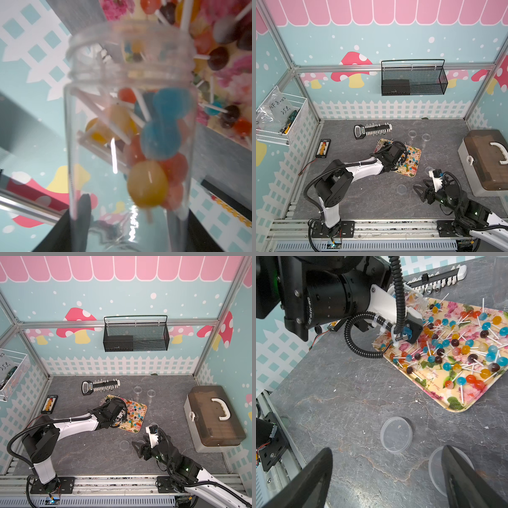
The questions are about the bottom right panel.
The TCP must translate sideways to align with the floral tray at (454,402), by 11 centimetres to the right.
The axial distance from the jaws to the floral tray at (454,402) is 13 centimetres.
